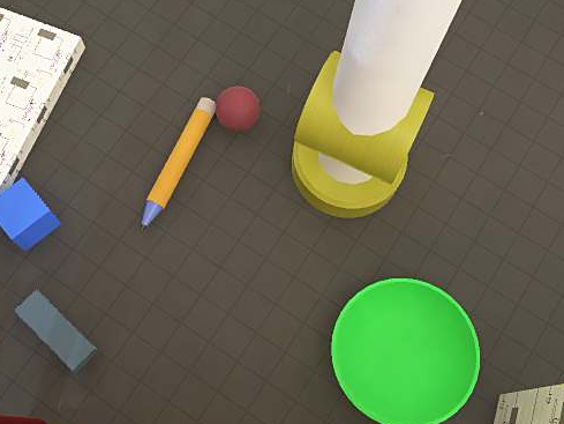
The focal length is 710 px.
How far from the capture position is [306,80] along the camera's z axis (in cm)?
68.1

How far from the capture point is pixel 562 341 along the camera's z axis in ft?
2.020

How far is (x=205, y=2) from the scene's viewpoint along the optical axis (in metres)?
0.702

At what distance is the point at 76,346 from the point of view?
1.900 feet

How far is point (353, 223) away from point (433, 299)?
9.7 cm

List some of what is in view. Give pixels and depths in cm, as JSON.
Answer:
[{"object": "cube", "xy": [23, 214], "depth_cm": 58.8}, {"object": "block", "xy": [55, 330], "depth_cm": 58.2}, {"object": "marker", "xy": [178, 160], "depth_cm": 63.2}]

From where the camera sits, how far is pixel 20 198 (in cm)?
59.2

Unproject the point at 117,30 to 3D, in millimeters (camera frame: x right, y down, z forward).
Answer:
(-161, -177, 688)

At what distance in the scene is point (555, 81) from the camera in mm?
692

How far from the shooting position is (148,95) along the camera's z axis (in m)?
0.669

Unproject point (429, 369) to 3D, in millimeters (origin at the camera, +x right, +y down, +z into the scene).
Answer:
(124, 132, 599)

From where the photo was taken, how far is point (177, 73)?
67.7 centimetres
